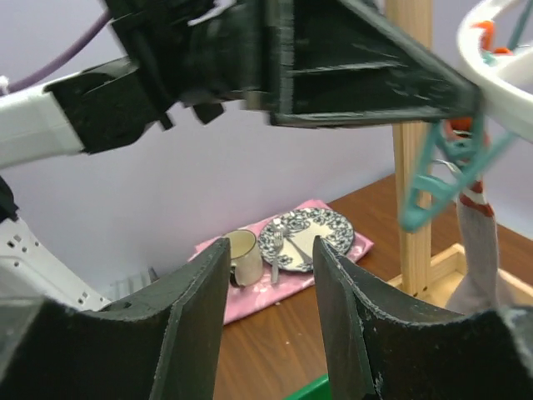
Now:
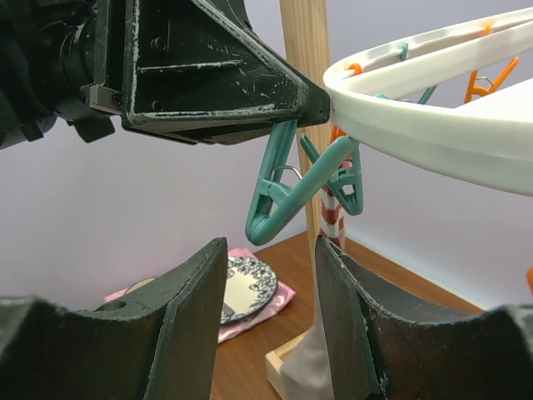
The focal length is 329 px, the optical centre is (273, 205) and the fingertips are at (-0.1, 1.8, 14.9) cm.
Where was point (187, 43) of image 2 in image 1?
[334, 43]
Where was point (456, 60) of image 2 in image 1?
out of view
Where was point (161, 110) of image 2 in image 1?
[312, 111]
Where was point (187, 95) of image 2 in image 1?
[334, 94]
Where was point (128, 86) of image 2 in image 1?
[276, 88]
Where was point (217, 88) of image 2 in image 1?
[368, 88]
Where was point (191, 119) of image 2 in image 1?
[348, 120]
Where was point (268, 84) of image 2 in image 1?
[426, 86]
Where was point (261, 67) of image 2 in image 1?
[419, 70]
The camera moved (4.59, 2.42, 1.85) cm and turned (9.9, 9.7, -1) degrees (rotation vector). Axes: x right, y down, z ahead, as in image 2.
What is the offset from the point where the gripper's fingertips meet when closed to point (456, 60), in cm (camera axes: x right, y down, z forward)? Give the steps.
Match in image 1: out of view, so can't triangulate
Depth ≈ 16.8 cm
Right of the camera ≈ 9.5 cm
Down from the camera ≈ -7.5 cm
From the fingertips = (right, down, depth) - fingertips = (9.5, -7.5, 16.8) - (-0.1, 1.8, 14.9) = (9.6, -9.3, 1.9) cm
Between the fingers? no
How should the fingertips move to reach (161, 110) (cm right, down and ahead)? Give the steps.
Match in image 1: (312, 111)
Lens distortion: small
With the camera's turn undone = (312, 111) rotated by (-9.9, -9.7, 1) degrees = (257, 171)
Parallax in x = 257 - 161 = 96 px
Pixels from centre = 257 - 273 = -16 px
Depth = (focal length * move right - pixels from centre * move ahead) / parallax = (329 * 4.59 - (-16) * 1.85) / 96 = (1510.11 - (-29.6)) / 96 = 1539.71 / 96 = 16.0 cm
Right of the camera = (x - centre x) * depth / focal length = (161 - 273) * 16.0 / 329 = -5.4 cm
Down from the camera = (y - centre y) * depth / focal length = (110 - 205) * 16.0 / 329 = -4.6 cm
From the fingertips = (right, down, depth) - fingertips = (-5.4, -4.6, 16.0) - (-0.1, 1.8, 14.9) = (-5.3, -6.4, 1.1) cm
Between the fingers? no
